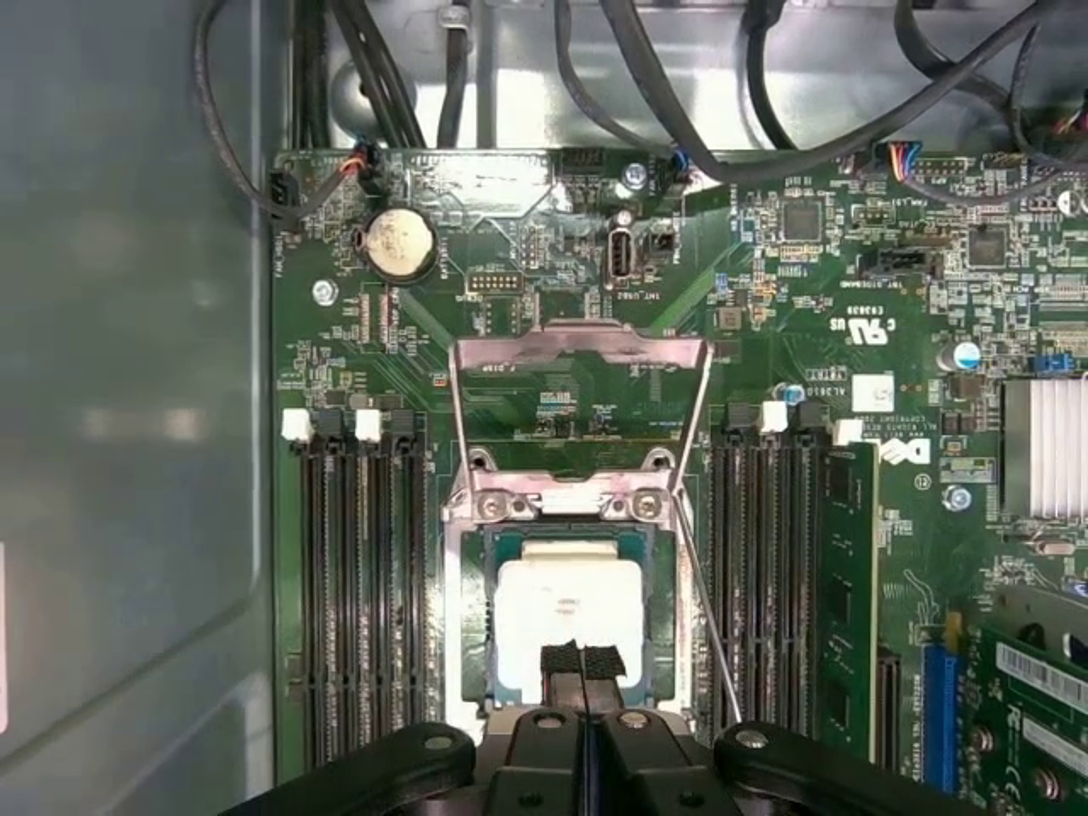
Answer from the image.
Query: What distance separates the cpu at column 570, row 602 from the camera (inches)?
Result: It's 7.9 in away.
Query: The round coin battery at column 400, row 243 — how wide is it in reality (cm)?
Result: Best guess: 2.0 cm.
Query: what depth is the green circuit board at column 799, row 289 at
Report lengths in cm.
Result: Roughly 20.8 cm.
